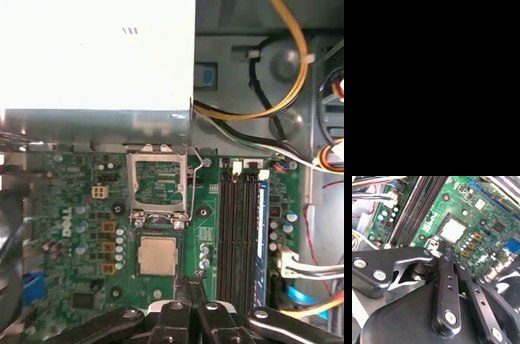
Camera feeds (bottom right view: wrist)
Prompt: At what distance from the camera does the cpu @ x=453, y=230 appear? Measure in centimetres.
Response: 22.9 cm

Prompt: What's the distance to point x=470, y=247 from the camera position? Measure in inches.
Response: 9.8 in

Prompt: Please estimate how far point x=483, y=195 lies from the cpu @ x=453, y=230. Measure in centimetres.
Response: 6.9 cm

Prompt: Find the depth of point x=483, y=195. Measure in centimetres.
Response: 20.9 cm

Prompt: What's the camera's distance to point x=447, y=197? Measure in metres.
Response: 0.208 m

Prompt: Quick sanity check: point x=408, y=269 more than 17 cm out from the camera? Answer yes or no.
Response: No

